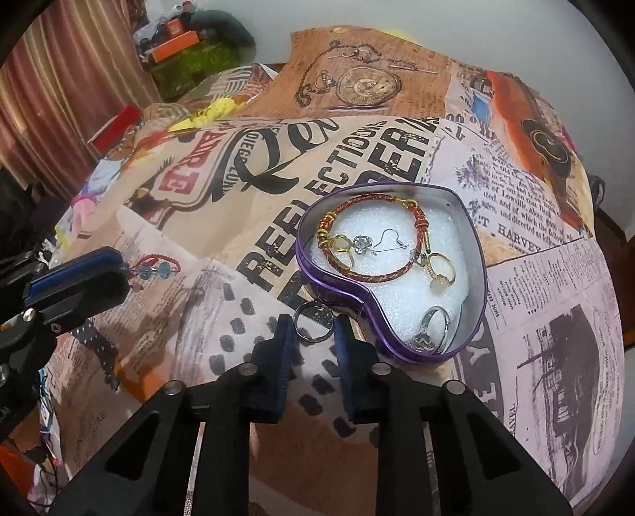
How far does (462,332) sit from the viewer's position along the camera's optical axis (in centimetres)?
8.7

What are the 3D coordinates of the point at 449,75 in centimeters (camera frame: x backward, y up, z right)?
(-34.1, 39.8, 29.8)

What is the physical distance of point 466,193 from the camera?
0.527ft

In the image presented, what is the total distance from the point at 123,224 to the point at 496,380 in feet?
1.011

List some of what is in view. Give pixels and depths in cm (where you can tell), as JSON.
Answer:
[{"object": "silver ring", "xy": [314, 316]}, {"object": "purple heart-shaped tin", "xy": [478, 286], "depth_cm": 9.6}, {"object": "red-gold bracelet", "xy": [373, 274]}]

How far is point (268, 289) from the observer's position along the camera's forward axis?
13.4 centimetres

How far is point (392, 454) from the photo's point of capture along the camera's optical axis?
44 mm

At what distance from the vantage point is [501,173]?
0.549 feet

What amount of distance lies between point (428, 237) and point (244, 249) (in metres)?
0.105

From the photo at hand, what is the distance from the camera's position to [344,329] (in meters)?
0.106

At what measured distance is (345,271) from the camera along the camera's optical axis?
11.1cm

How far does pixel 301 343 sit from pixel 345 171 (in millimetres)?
131

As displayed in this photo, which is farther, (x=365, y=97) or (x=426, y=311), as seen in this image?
(x=365, y=97)

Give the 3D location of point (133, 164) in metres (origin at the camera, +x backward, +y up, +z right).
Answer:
(-0.246, 0.131, -0.236)

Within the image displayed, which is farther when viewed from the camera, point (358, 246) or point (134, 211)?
point (134, 211)

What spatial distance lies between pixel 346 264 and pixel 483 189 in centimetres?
14.9

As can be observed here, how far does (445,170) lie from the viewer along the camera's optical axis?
17.3cm

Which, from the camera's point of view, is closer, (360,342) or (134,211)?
(360,342)
